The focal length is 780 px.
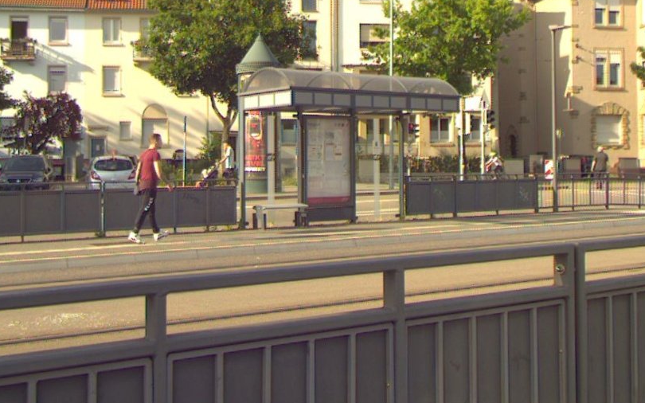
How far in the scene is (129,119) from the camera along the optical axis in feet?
154

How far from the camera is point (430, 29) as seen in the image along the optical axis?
4149 centimetres

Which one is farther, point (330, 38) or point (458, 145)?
point (330, 38)

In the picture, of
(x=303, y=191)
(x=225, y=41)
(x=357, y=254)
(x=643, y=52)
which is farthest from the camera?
(x=643, y=52)

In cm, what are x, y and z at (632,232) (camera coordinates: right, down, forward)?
(104, 10, 281)

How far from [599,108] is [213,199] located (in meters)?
44.1

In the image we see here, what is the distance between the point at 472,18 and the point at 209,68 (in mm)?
13014

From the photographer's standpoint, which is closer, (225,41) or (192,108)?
(225,41)

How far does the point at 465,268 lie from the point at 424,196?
8049 millimetres

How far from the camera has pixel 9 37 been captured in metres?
49.2

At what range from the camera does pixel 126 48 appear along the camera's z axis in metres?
46.8

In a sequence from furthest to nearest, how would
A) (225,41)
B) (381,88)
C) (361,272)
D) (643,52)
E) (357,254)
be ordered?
(643,52) > (225,41) > (381,88) > (357,254) > (361,272)

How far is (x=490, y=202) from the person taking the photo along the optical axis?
19755 mm

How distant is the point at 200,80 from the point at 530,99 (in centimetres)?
2852

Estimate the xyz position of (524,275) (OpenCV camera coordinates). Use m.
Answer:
(2.43, 0.84, 10.00)

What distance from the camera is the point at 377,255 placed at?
1191cm

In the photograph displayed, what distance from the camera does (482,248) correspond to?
1265 cm

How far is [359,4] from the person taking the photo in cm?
4956

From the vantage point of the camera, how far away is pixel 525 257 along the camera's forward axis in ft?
37.9

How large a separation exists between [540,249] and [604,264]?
1552mm

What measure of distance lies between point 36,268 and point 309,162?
7.36m

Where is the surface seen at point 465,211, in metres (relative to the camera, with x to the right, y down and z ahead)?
(3.19, 0.19, 18.32)
